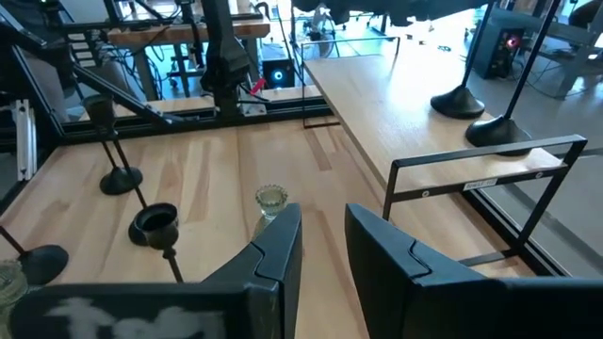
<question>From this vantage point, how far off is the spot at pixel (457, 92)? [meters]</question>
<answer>0.408</answer>
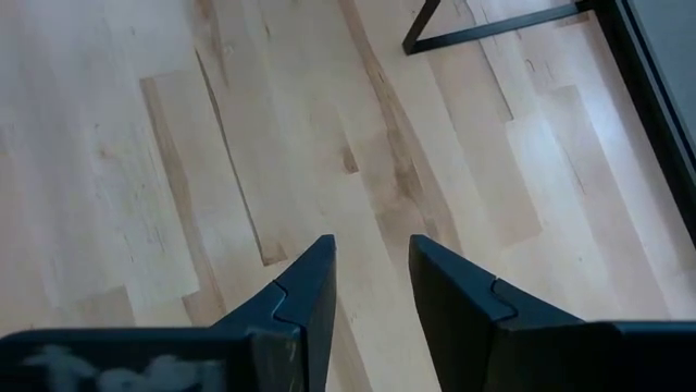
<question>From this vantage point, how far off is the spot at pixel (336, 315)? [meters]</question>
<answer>0.246</answer>
